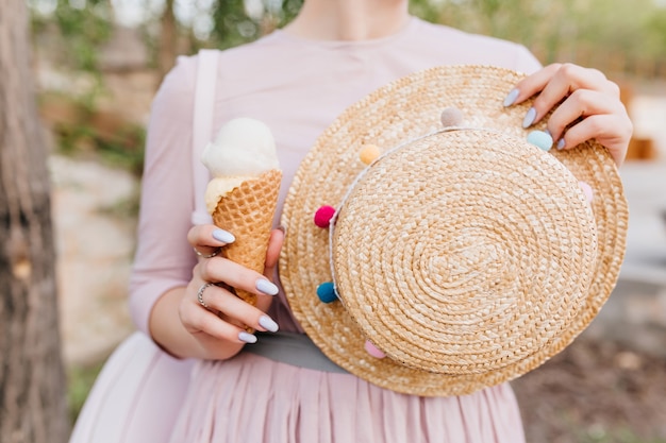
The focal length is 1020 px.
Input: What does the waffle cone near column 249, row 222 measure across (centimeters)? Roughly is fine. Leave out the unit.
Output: 5
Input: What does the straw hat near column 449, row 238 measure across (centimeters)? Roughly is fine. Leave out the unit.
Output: 29
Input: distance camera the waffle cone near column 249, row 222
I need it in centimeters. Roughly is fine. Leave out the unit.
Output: 86
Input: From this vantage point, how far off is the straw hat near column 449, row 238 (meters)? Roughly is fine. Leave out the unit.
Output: 0.86
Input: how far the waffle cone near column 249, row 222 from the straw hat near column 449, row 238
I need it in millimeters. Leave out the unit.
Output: 168
